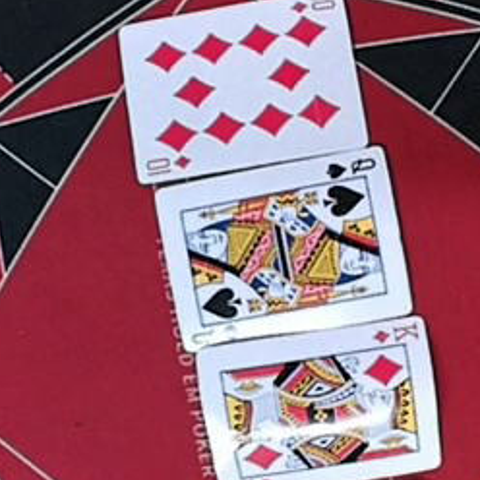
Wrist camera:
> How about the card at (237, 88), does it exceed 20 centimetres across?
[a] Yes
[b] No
b
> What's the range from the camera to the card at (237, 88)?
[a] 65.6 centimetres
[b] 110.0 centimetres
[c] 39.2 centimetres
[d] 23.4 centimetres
d
